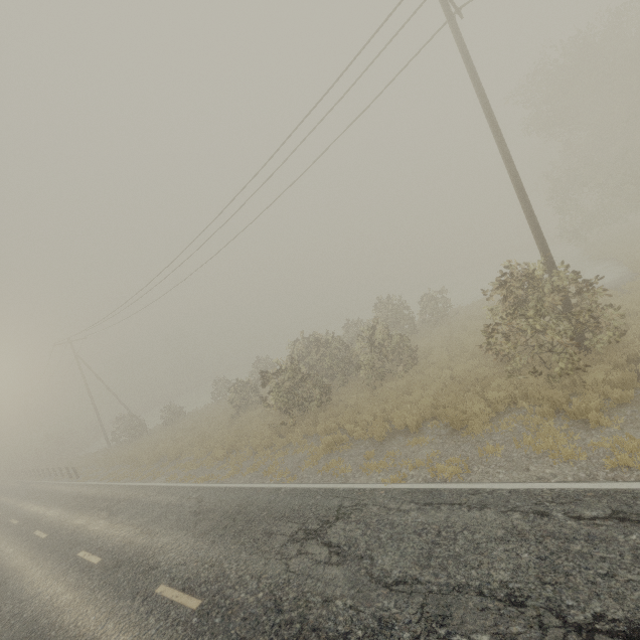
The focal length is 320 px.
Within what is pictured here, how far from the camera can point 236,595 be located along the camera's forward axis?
20.0ft

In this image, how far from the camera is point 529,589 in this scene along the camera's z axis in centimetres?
412

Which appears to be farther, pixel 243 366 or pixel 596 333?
pixel 243 366

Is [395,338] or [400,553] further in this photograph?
[395,338]

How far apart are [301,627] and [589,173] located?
112 feet

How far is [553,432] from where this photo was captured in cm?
713

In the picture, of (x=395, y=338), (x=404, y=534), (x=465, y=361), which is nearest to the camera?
(x=404, y=534)

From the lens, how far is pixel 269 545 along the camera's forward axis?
7142 millimetres

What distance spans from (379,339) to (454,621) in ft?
40.9

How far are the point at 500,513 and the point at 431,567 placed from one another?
60.2 inches

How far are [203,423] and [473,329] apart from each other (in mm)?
19303

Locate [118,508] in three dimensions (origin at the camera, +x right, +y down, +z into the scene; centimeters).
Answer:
(-861, 807, 1379)

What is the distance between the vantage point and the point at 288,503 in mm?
8598

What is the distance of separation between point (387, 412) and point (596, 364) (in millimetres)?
6393

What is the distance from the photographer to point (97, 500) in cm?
1635

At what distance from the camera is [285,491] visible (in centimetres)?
936

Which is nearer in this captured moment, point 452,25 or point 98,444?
point 452,25

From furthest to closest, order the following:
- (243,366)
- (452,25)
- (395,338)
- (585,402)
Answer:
1. (243,366)
2. (395,338)
3. (452,25)
4. (585,402)

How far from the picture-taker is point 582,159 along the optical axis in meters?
27.0

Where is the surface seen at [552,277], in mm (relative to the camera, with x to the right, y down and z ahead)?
(7157, -1302, 9864)

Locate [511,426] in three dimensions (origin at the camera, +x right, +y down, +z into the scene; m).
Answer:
(4.81, 2.67, 8.06)

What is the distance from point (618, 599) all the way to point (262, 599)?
17.1 ft
